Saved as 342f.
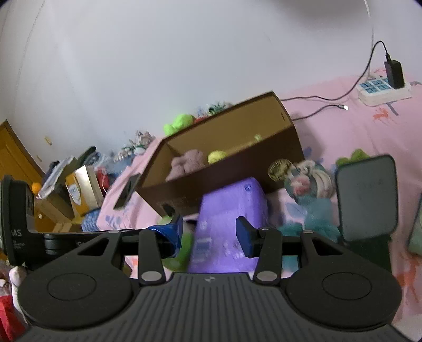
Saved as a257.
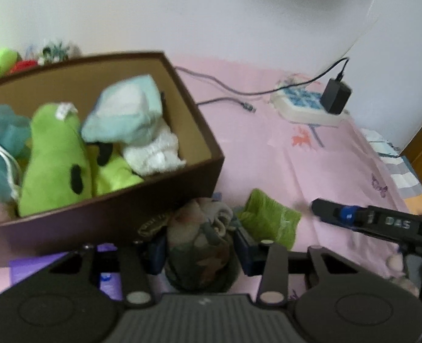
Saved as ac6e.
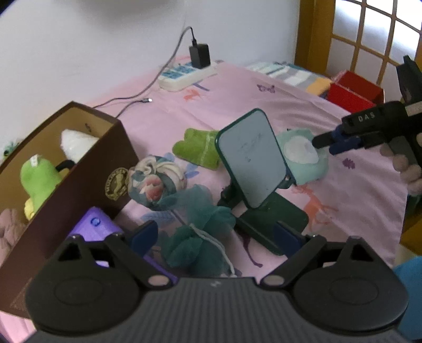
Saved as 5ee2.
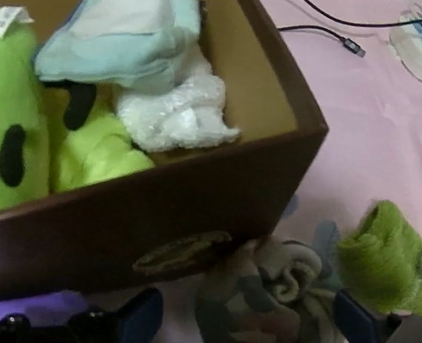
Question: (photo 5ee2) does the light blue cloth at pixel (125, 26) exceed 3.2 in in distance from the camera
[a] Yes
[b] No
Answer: [a]

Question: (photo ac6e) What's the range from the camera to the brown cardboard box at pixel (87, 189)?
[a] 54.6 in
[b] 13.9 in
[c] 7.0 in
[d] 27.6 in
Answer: [c]

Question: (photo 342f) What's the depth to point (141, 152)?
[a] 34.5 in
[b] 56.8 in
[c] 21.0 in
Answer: [a]

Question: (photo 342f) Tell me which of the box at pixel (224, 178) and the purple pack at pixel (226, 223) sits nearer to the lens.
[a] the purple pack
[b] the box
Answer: [a]

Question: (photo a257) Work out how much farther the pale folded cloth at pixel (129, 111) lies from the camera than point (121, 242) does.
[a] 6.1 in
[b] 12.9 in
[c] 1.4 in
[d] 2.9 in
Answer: [c]

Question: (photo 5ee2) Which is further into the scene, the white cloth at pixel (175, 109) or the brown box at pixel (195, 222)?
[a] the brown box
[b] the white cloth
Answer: [b]

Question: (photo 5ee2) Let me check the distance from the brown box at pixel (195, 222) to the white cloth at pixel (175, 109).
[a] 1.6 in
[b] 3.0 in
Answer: [b]

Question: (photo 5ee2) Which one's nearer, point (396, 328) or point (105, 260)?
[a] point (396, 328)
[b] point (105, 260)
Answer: [a]

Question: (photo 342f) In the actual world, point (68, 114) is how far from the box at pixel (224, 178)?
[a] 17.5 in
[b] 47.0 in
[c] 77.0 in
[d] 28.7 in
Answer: [b]

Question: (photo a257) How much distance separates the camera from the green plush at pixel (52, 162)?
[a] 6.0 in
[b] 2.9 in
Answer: [a]

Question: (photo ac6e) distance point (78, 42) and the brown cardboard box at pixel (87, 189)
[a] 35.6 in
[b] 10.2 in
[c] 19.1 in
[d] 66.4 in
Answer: [c]

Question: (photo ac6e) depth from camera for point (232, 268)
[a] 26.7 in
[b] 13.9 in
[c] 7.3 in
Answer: [c]

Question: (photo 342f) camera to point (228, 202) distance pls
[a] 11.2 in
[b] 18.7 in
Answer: [a]

